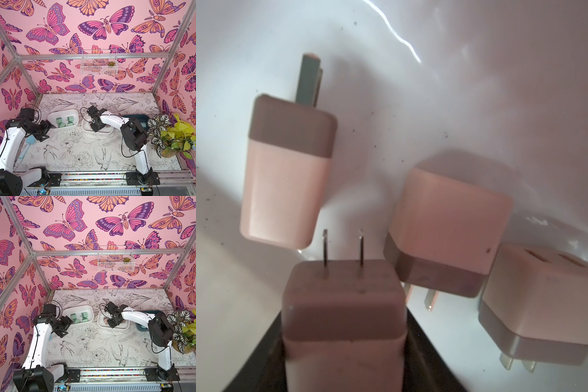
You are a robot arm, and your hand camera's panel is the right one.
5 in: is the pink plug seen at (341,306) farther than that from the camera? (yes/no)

no

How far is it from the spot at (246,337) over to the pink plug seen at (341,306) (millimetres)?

about 104 mm

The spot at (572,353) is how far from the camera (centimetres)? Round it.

about 13 cm

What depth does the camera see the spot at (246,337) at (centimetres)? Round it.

about 12 cm

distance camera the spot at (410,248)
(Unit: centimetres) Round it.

about 10 cm

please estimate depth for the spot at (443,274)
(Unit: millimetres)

about 101 mm

